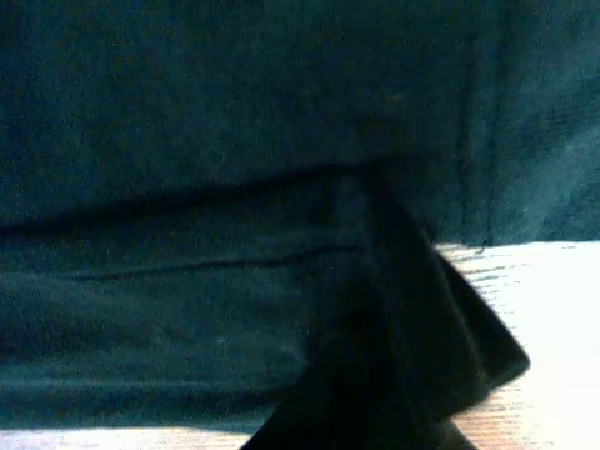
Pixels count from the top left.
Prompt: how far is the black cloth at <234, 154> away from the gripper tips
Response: 56 millimeters

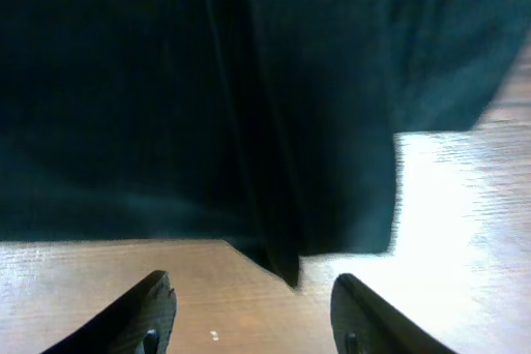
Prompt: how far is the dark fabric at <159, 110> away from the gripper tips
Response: 58 millimeters

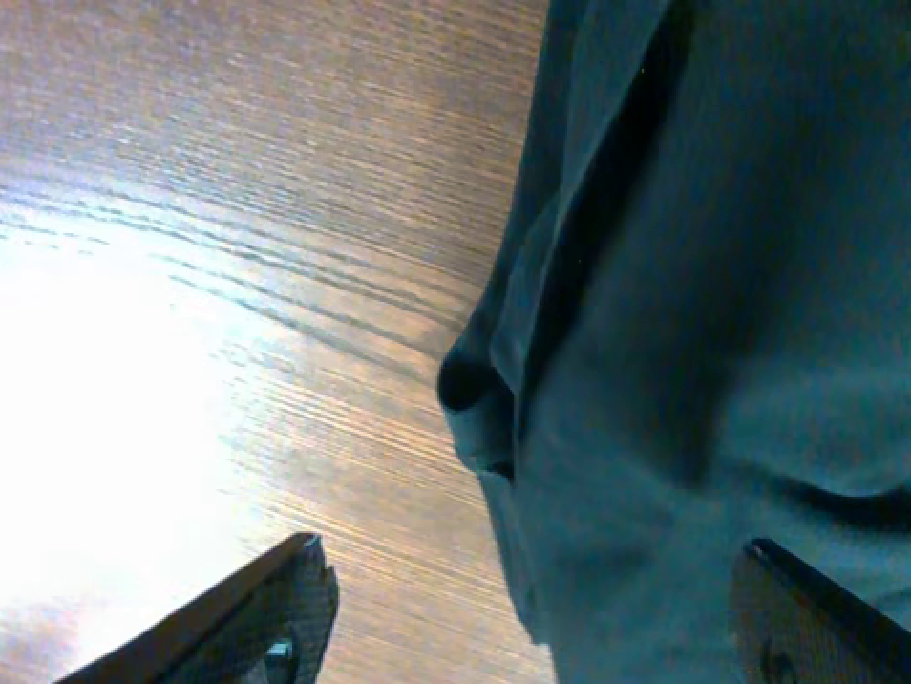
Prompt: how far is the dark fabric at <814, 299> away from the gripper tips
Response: 97 millimeters

